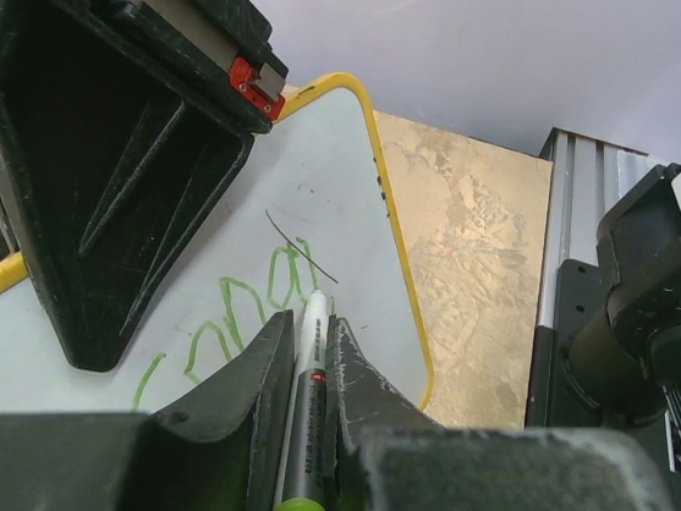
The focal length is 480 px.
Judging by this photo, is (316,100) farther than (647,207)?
No

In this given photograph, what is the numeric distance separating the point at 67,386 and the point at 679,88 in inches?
21.47

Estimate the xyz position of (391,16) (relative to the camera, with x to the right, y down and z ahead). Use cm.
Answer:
(5.3, -24.8, 49.0)

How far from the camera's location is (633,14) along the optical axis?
41.9cm

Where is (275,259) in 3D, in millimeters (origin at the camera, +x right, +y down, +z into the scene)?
(-25, 2, 187)

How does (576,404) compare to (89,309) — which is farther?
(576,404)

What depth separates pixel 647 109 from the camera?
471mm

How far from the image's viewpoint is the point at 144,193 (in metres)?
0.13

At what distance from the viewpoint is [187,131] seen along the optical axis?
13.4cm

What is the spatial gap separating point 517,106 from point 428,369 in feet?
1.12

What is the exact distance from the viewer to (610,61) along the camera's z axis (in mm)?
452

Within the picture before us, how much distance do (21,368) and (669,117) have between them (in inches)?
22.15

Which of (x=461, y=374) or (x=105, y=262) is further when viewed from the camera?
(x=461, y=374)

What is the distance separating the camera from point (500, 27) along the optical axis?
1.518ft

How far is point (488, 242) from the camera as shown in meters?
0.41

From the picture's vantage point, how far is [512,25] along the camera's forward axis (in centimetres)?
45.8

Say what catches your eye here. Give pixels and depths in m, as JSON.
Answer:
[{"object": "marker", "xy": [307, 386], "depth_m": 0.115}]

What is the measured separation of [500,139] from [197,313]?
1.554ft
